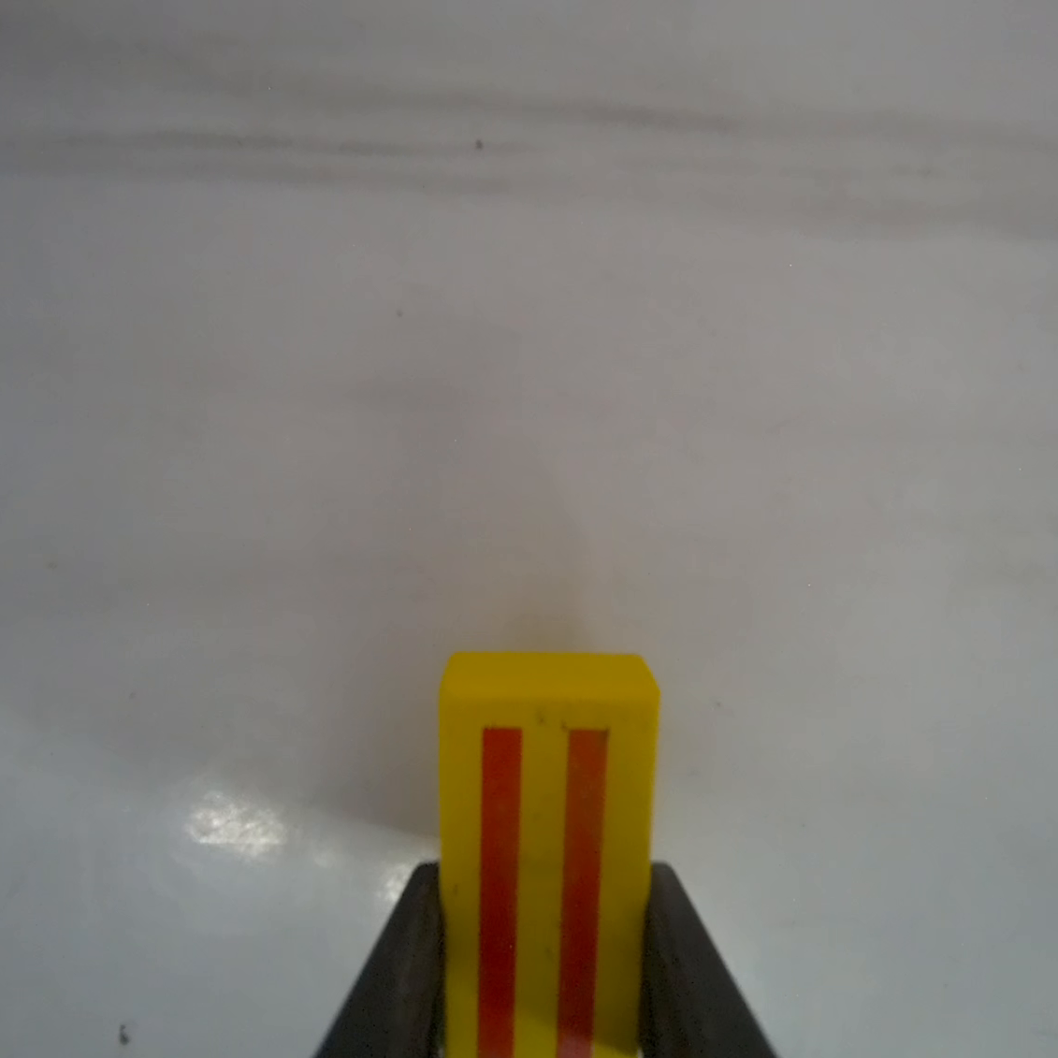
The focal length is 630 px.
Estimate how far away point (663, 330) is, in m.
0.099
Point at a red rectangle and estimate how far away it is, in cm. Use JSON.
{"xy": [586, 774], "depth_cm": 7.6}
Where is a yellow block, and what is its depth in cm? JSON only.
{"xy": [548, 722], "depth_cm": 7.5}
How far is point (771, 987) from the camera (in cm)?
12.2
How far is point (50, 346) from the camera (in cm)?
8.7
